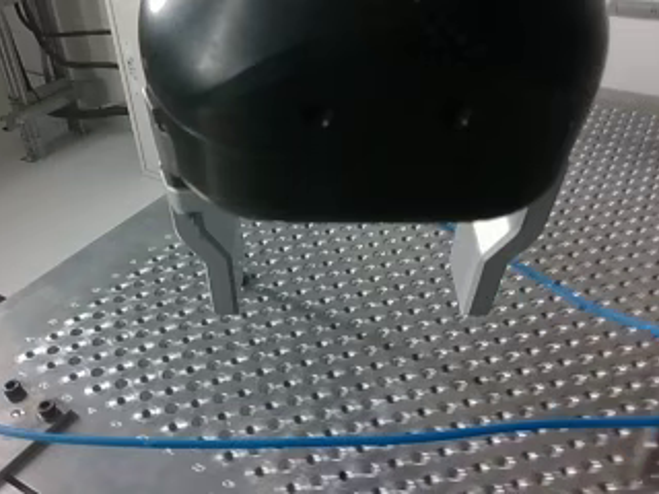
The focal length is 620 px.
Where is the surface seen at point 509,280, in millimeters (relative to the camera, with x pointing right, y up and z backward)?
(133, -25, -470)

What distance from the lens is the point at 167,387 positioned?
0.380 meters

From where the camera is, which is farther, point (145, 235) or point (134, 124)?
point (134, 124)

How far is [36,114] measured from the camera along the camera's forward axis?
2.028 metres

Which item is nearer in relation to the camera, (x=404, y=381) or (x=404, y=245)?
(x=404, y=381)

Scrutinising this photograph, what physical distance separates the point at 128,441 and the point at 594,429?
0.260 metres

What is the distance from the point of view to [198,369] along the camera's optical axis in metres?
0.392

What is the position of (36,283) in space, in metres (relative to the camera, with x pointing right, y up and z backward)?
(-0.220, -0.027, -0.462)

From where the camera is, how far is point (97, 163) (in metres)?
2.107

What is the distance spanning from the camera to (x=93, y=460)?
1.103ft

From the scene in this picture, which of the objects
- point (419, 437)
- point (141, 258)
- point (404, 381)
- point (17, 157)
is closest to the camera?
point (419, 437)

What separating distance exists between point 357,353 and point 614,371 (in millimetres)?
159

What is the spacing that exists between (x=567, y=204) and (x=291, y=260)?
250 millimetres

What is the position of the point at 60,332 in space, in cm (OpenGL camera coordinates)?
(-18.3, -5.8, -41.9)

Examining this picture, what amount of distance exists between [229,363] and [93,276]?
14.5 centimetres

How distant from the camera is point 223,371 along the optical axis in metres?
0.391

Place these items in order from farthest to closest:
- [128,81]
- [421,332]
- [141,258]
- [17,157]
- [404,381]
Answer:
[17,157] > [128,81] > [141,258] > [421,332] > [404,381]

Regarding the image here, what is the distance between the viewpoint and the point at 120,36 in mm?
1766

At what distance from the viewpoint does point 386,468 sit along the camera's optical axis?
1.101 feet

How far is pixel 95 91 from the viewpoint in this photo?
7.278ft

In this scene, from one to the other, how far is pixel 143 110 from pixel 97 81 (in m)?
0.450

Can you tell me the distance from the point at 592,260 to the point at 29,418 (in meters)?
0.407
